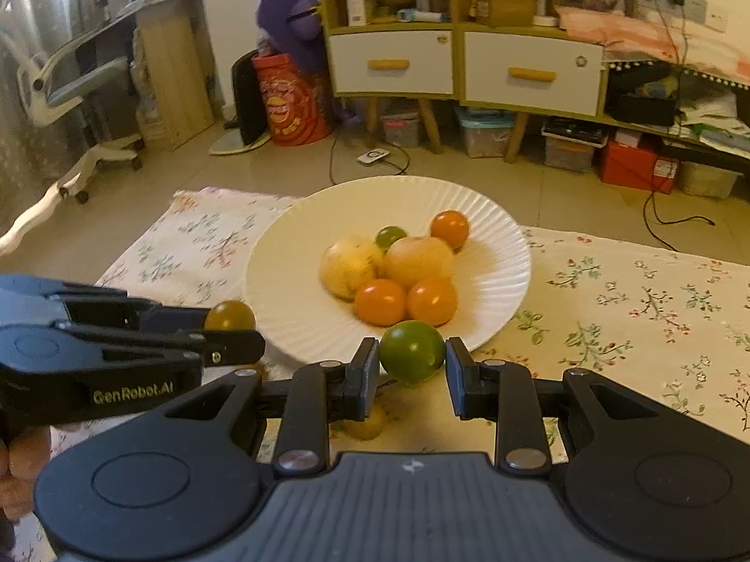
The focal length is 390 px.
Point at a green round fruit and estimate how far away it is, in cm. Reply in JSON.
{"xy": [412, 350], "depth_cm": 14.3}
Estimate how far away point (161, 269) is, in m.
0.34
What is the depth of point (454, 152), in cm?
117.9
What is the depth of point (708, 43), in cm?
68.7
